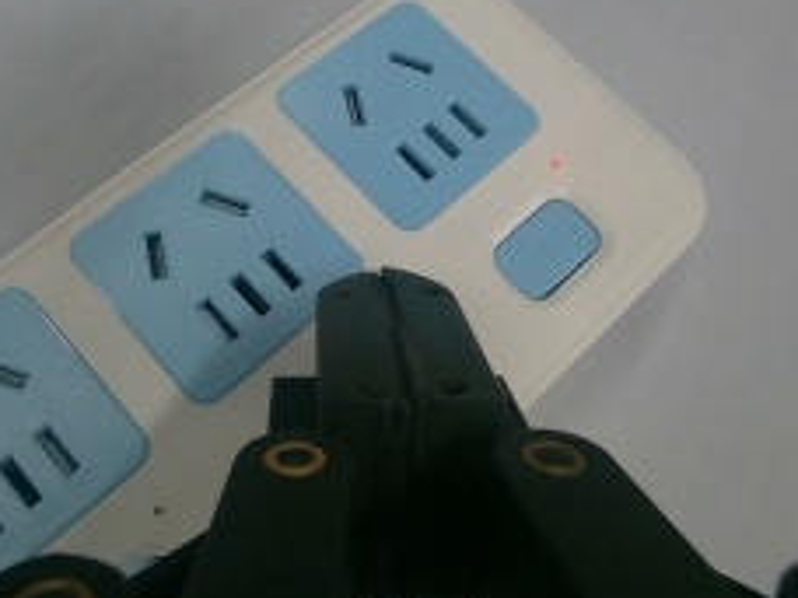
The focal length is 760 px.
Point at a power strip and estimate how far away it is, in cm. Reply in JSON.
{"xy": [428, 152], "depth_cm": 12.7}
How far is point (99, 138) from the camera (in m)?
0.16
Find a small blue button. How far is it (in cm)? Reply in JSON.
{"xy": [551, 243], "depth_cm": 12.4}
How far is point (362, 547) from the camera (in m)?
0.08
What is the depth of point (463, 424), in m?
0.08
